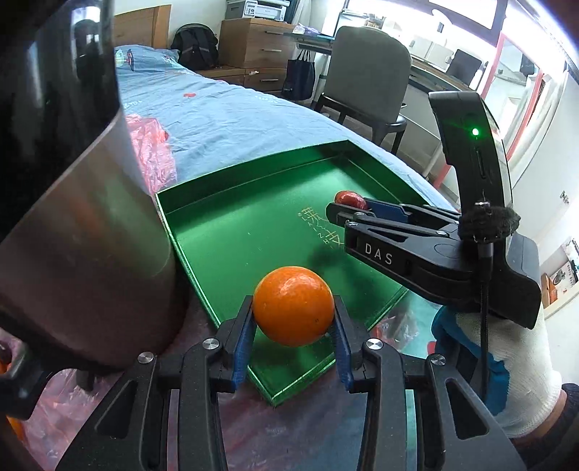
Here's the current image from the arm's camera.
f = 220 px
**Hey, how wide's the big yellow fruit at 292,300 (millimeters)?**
36 millimeters

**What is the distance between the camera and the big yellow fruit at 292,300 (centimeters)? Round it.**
9 centimeters

